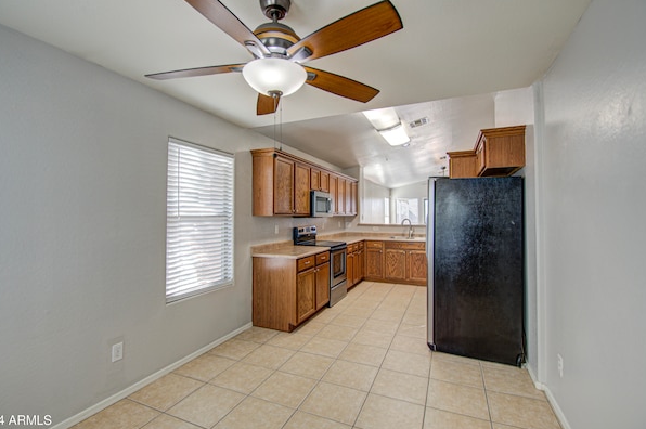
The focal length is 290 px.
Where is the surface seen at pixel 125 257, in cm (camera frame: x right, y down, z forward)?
(-152, 33, 225)

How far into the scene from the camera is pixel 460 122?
439 cm

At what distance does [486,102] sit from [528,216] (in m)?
1.77

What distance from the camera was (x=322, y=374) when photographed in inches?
99.2

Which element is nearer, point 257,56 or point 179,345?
point 257,56

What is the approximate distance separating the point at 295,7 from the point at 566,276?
2.20 m

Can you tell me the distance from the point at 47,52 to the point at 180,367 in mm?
2571

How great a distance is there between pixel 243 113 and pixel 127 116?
1046 mm

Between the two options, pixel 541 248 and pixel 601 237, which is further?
pixel 541 248

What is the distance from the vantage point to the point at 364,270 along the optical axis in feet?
19.4

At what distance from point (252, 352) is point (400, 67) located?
2.85 meters

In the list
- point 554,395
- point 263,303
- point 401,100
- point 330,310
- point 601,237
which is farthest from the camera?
point 330,310

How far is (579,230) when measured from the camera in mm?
1626

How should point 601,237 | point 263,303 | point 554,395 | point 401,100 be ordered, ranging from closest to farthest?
point 601,237 < point 554,395 < point 401,100 < point 263,303

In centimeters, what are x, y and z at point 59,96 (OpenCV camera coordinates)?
(-170, -76, 186)

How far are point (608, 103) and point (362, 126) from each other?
2869mm

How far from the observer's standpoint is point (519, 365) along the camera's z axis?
265cm

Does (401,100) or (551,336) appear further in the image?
(401,100)

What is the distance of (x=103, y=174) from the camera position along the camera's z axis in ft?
6.89

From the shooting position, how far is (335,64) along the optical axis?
6.56 feet

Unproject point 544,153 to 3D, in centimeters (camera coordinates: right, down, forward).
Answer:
(161, -45, 212)

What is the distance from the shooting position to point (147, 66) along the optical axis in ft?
6.73

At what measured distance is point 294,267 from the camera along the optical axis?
11.0 ft
